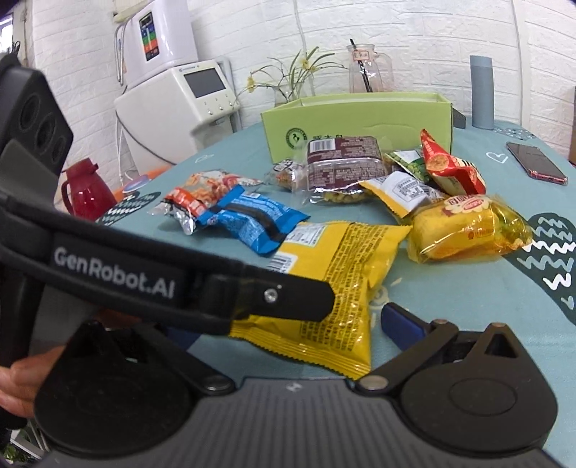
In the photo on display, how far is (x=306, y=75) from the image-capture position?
661mm

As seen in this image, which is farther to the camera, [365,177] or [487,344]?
[365,177]

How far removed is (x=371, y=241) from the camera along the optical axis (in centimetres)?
15.1

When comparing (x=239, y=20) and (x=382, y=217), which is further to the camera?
(x=239, y=20)

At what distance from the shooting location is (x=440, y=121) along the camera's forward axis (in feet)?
0.95

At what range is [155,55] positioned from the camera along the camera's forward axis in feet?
2.12

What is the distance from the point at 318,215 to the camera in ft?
0.90

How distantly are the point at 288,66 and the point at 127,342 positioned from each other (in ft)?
2.98

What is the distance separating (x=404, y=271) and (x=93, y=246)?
0.622 feet

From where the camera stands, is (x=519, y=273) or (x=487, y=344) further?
(x=519, y=273)

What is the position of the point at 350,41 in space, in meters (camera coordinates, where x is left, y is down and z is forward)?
(-0.159, -0.589, 0.632)

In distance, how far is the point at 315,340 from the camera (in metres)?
0.13

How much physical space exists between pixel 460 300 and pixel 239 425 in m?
0.17

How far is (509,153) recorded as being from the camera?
348 millimetres

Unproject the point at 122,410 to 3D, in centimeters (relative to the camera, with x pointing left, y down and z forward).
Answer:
(3.6, 3.6, 3.8)

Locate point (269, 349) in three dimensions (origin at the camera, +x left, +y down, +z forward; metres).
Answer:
(0.016, 0.064, 0.146)

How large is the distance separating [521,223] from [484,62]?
1.747 feet

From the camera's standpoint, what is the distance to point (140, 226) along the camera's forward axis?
0.34 meters

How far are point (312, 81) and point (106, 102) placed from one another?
34.41 inches

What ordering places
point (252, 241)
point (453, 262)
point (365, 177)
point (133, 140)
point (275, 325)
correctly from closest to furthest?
point (275, 325)
point (453, 262)
point (252, 241)
point (365, 177)
point (133, 140)

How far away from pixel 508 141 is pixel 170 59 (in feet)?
3.13

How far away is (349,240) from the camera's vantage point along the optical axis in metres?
0.16

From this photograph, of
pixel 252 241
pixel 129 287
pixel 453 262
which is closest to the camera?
pixel 129 287
